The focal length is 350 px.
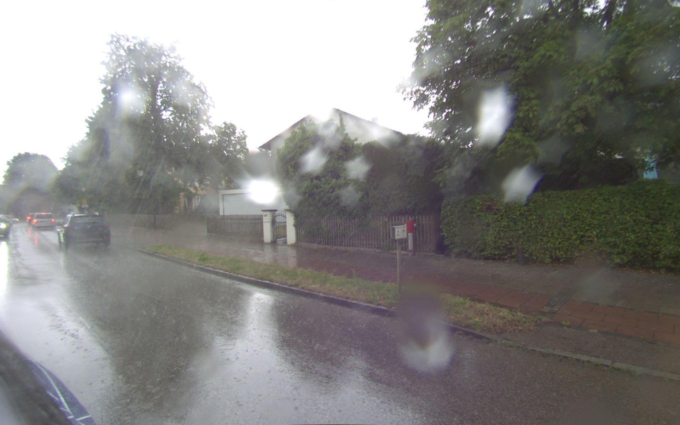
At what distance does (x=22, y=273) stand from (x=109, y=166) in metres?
25.4

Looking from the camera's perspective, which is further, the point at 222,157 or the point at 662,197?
the point at 222,157

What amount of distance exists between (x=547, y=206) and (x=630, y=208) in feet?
4.51

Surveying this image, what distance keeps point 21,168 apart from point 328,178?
9322 cm

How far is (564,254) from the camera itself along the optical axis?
24.8 feet

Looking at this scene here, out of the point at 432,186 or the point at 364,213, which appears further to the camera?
the point at 364,213

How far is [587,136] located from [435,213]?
12.8 feet

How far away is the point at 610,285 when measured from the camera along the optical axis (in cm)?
613

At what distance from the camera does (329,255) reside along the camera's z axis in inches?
466

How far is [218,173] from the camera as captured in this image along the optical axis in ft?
101

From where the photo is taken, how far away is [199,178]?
3024cm

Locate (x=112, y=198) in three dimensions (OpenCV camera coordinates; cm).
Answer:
(-1953, -107, 3106)

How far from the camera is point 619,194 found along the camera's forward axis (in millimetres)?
6832

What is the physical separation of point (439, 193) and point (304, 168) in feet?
16.2

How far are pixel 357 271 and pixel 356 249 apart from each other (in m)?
0.75

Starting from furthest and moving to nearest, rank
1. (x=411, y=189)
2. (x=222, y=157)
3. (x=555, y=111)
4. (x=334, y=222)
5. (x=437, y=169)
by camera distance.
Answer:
(x=222, y=157) → (x=334, y=222) → (x=437, y=169) → (x=411, y=189) → (x=555, y=111)

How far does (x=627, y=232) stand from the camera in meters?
6.74

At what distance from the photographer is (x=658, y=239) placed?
6492 millimetres

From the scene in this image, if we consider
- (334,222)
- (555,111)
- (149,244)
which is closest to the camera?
(555,111)

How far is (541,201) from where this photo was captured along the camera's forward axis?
7687 millimetres

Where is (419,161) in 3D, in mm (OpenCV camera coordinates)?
(2319, -1319, 9621)

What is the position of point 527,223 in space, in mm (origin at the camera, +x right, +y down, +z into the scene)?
(4288, 258, 7848)

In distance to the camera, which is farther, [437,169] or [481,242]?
[437,169]
